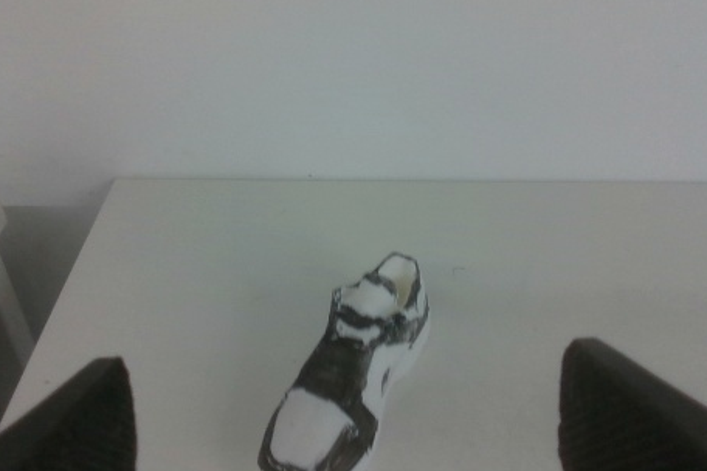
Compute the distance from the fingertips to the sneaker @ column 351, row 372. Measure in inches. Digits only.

10.1

